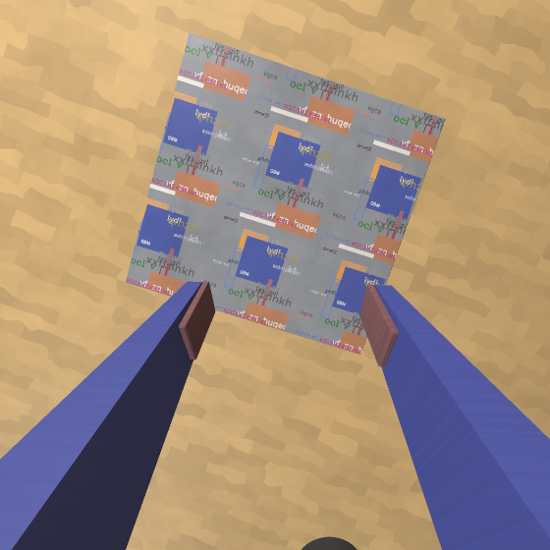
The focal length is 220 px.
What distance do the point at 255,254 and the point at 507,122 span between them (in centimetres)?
30.9

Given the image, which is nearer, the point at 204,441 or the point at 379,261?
the point at 379,261

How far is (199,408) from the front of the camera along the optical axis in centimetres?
27.4

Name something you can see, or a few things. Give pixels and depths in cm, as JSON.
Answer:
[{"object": "box", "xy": [280, 192], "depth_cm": 21.9}]

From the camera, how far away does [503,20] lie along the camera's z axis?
235 mm

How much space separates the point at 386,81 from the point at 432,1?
0.09m

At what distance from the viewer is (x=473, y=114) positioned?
0.24m

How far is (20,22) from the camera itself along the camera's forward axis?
237 mm

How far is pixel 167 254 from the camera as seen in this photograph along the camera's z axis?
0.23 meters

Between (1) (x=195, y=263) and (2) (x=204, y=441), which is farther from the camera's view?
(2) (x=204, y=441)

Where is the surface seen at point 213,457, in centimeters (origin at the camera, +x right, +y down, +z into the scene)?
(-7.7, 22.7, 27.9)

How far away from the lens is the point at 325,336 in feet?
0.76

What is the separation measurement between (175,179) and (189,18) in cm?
17.8

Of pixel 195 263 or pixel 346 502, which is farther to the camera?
pixel 346 502

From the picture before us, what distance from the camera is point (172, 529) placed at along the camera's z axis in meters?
0.29

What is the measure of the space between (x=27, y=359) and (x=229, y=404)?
0.25 meters

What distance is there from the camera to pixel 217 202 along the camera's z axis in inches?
8.68

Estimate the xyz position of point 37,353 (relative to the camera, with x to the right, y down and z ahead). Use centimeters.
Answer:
(-28.5, 9.4, 26.9)
